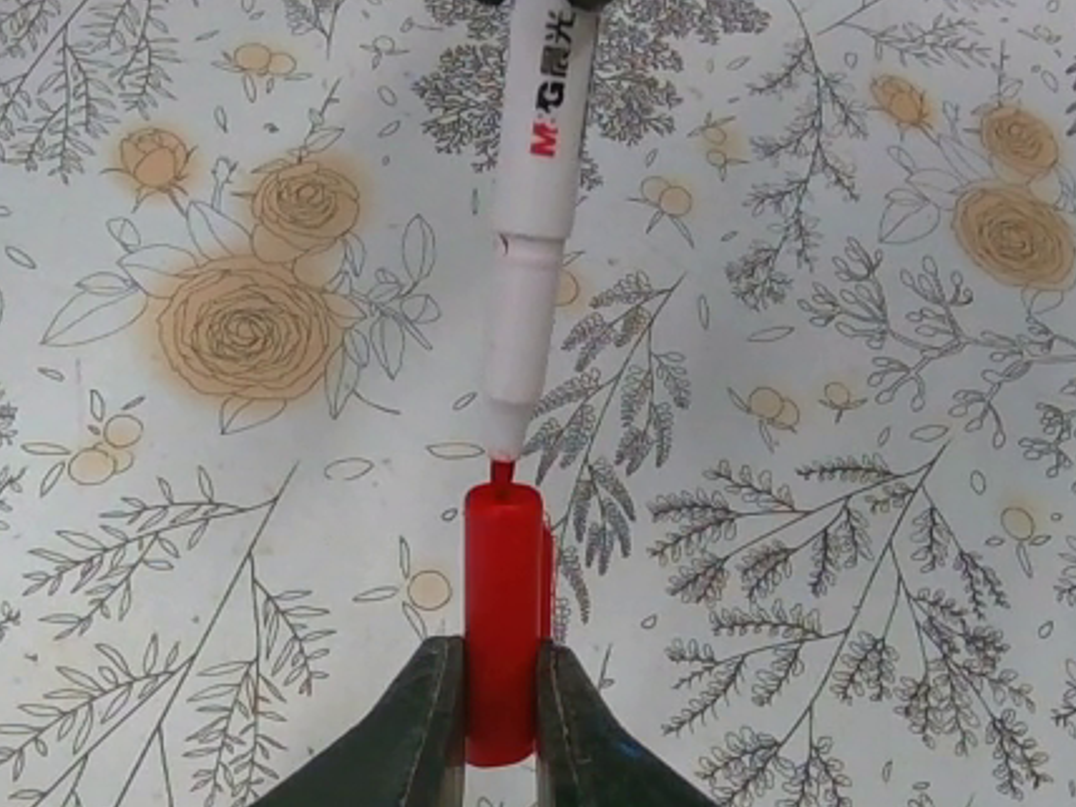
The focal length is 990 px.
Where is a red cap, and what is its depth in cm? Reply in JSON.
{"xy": [506, 524], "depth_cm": 13.3}
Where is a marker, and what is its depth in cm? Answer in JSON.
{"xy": [549, 33], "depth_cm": 10.7}
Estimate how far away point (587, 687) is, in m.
0.119
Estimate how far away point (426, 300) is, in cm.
24.1
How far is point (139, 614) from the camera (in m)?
0.199
